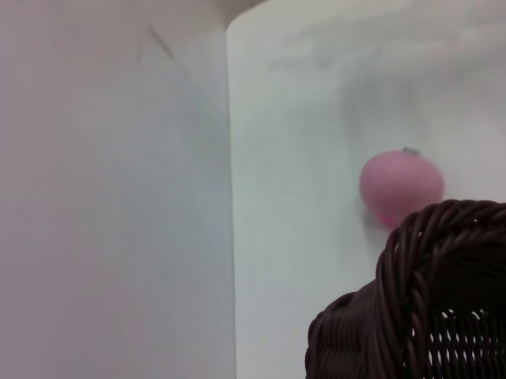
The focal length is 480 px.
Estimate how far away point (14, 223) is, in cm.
26.3
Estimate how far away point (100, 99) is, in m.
0.37
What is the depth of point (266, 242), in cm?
47.9
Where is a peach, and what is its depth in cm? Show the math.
Pixel: (401, 186)
Endpoints: (363, 205), (432, 163)
Size in pixels = sqrt((432 - 363)^2 + (205 - 163)^2) = 81 px
Real size ≈ 6.4 cm
Depth = focal length * real size / size in pixels = 480 * 6.4 / 81 = 37.9 cm
